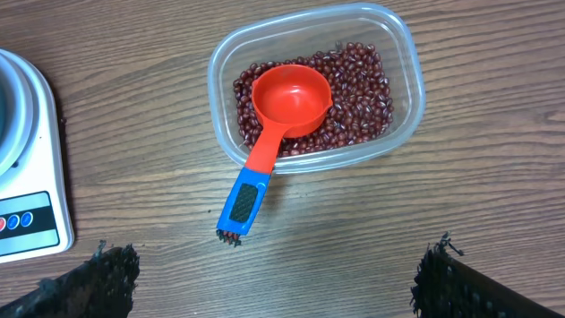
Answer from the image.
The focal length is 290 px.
### How far into the scene is the spot at (x=173, y=170), counting from the camera? Reply in plain English.
The camera is 29.5 centimeters from the spot at (x=173, y=170).

### What's the camera's distance to the spot at (x=89, y=201)? Reply in plain English.
It's about 29.9 centimeters away.

### How far from the camera would you say the spot at (x=162, y=204) is? Reply in plain English.
29.3 centimeters, roughly.

